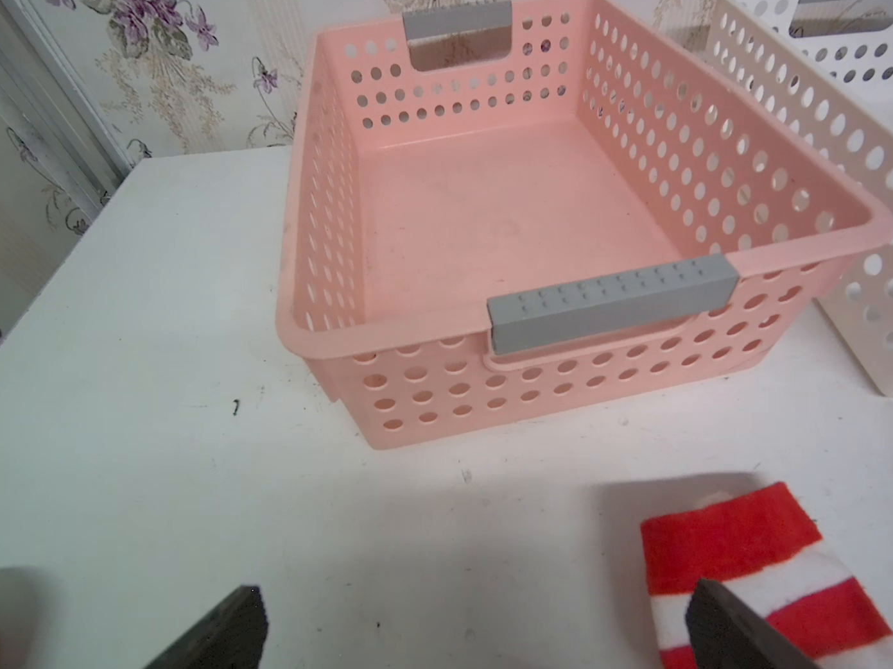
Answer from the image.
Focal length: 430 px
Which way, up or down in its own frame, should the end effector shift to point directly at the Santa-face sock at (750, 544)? You'd move down.
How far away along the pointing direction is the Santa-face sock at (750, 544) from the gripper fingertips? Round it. 4 centimetres along the approach axis.
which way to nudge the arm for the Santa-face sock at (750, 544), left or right The answer is right.
